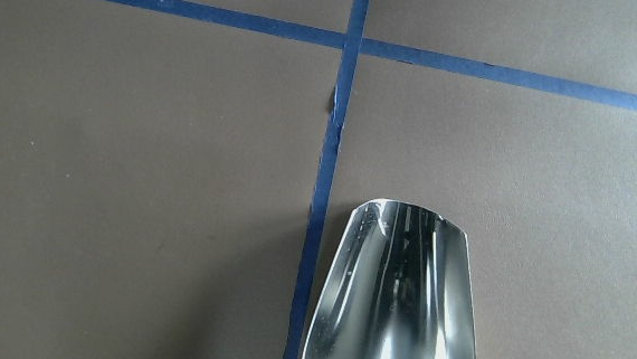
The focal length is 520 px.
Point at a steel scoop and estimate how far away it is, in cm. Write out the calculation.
Position in the image: (390, 343)
Opposite edges: (307, 332), (474, 332)
Size in the image = 474 - 307 = 167 px
Real size ~ 9.9 cm
Depth = focal length * real size / size in the image = 520 * 9.9 / 167 = 30.8 cm
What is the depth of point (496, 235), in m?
0.33
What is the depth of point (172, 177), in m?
0.32
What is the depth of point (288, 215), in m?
0.32
